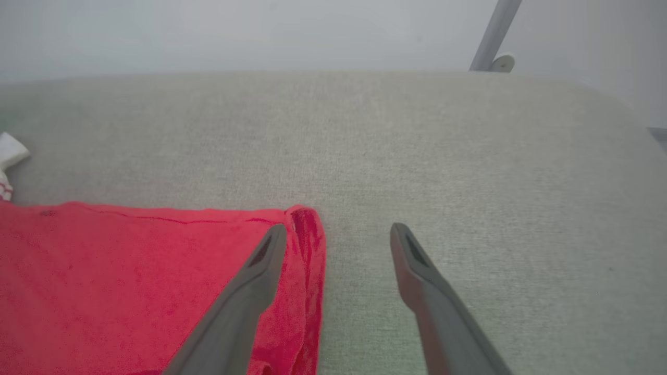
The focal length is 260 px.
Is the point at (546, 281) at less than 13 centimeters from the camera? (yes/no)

no

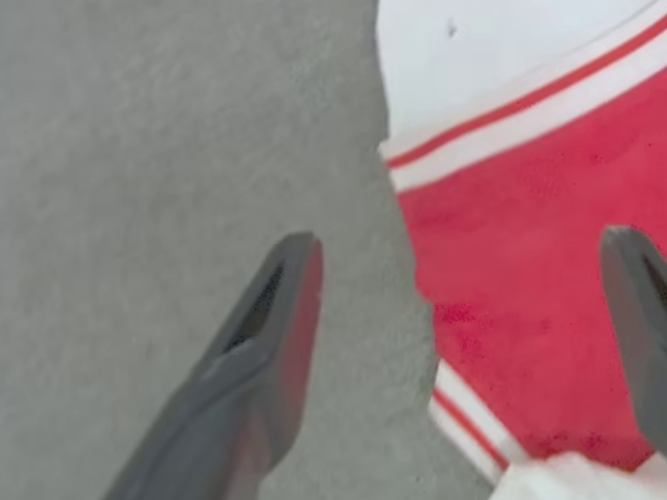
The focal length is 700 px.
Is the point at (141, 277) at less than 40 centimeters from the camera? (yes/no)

yes

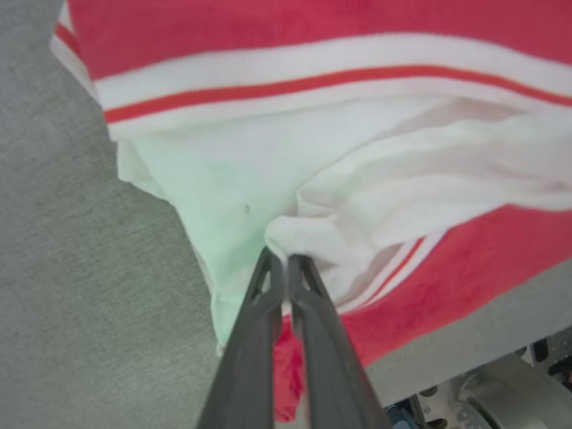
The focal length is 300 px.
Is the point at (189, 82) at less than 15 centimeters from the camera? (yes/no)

yes

